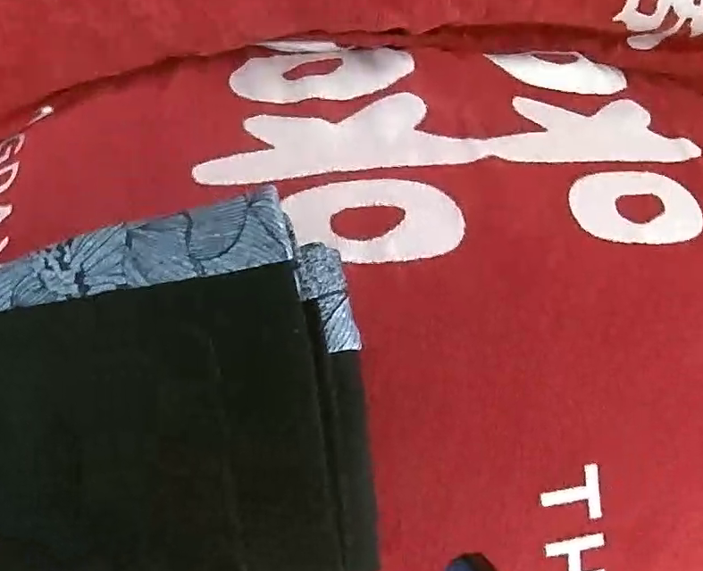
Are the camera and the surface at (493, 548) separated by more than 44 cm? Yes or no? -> No.
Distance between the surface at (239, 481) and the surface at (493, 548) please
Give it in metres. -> 0.154 m.
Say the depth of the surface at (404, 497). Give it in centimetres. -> 28.4 cm.
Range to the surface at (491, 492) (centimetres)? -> 28.6 cm.
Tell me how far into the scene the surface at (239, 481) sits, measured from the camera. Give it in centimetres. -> 22.2 cm.
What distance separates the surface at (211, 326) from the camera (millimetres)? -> 246 mm.
